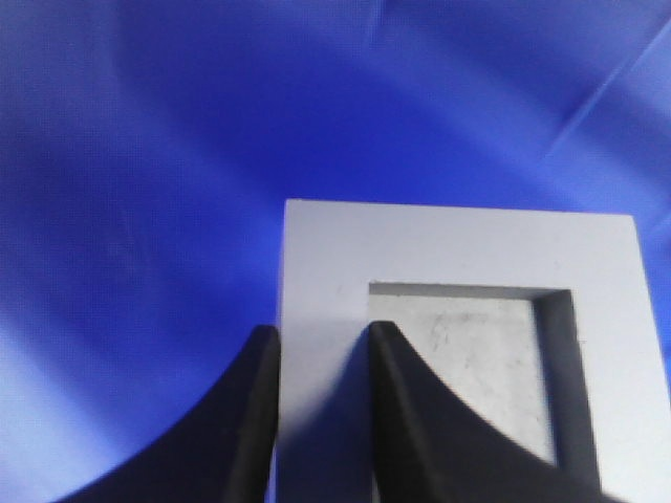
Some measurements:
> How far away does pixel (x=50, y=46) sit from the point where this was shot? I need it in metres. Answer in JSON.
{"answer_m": 0.337}
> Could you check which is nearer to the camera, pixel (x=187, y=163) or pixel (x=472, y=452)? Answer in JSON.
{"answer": "pixel (x=472, y=452)"}
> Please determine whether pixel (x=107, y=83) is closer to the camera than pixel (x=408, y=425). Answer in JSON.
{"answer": false}
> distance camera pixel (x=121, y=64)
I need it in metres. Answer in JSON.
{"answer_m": 0.318}
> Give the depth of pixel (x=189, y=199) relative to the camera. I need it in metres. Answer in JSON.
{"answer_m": 0.295}
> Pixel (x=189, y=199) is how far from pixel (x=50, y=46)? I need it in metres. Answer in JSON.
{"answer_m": 0.149}
